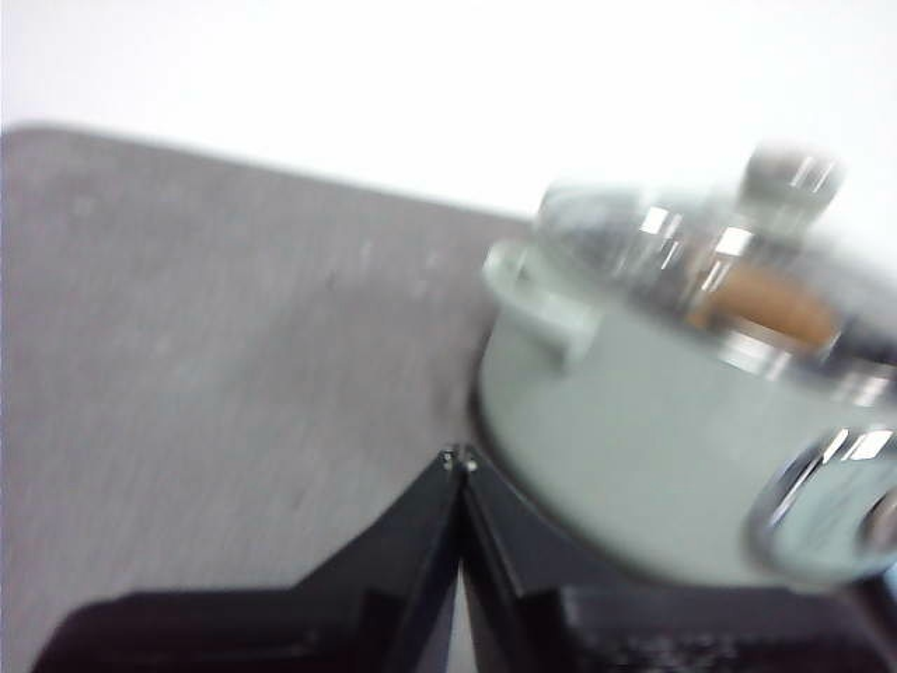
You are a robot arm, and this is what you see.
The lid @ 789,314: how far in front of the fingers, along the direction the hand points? 29.0 cm.
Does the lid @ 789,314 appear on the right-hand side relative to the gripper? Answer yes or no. Yes.
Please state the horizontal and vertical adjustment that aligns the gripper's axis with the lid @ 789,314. Right 22.1 cm / down 6.4 cm.
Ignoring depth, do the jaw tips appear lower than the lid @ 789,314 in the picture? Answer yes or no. Yes.
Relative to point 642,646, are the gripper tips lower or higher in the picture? Higher.
